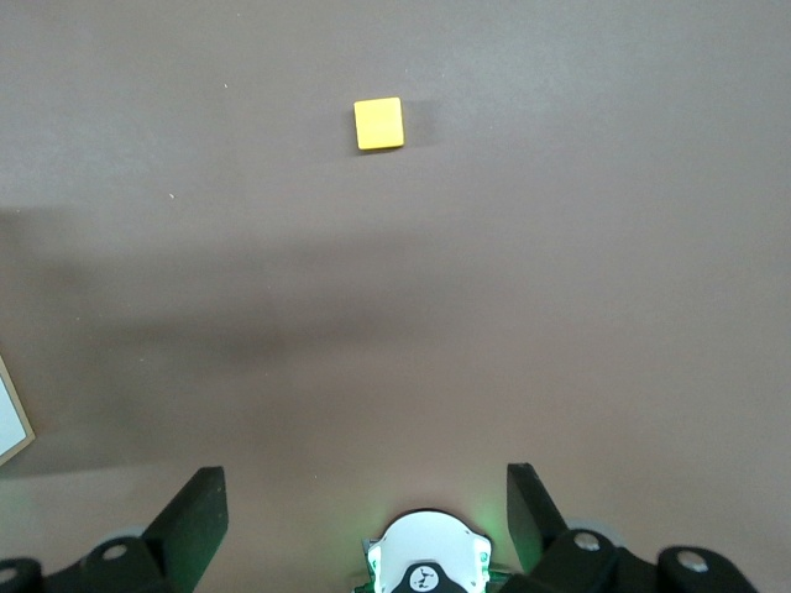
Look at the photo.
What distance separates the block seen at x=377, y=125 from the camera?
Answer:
about 527 mm
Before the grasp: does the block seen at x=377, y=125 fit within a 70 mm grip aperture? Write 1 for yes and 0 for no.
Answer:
1
